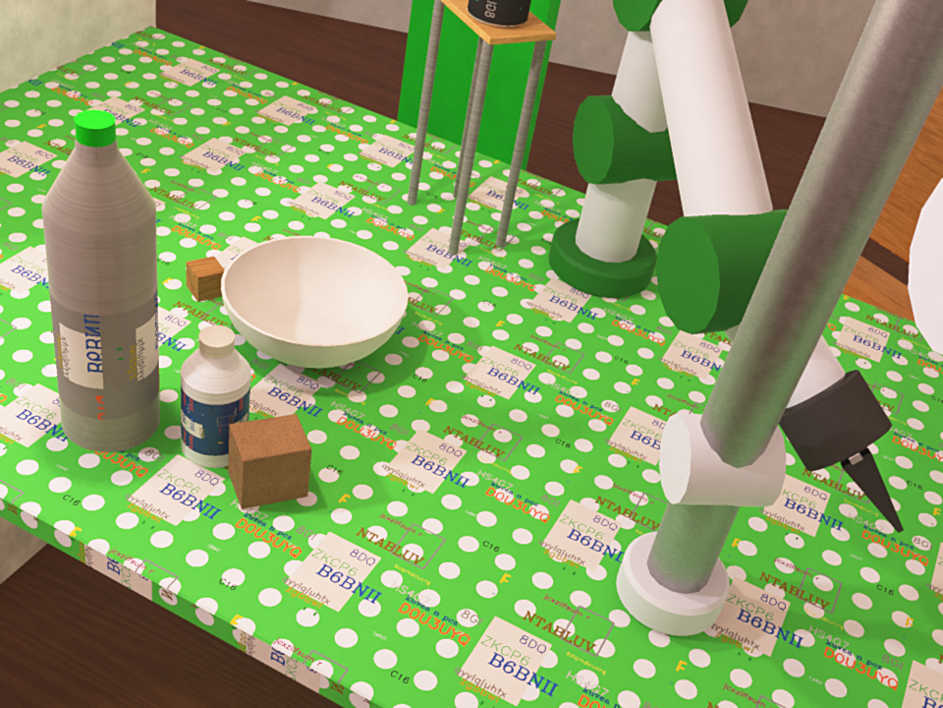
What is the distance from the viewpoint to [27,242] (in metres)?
1.27

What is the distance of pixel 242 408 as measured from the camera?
1022 mm

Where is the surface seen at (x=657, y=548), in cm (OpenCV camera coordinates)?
(15.6, 16.2, 96.5)

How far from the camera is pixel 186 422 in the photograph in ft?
3.37

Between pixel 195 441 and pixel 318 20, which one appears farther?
pixel 318 20

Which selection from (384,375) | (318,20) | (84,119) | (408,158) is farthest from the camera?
(318,20)

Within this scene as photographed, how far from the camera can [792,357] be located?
80.0cm

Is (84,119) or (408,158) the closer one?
(84,119)

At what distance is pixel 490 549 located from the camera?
1022 mm

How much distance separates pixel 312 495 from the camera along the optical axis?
1040mm

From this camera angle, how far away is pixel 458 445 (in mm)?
1120

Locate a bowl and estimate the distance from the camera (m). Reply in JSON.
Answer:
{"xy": [313, 300], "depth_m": 1.252}

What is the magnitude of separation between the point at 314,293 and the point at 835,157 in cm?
67.9

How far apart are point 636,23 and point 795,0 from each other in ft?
9.35

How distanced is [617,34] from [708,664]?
10.622 ft

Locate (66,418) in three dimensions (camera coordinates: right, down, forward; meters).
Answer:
(-0.363, 0.058, 1.034)

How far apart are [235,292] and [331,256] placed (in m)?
0.12

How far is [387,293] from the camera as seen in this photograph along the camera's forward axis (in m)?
1.23
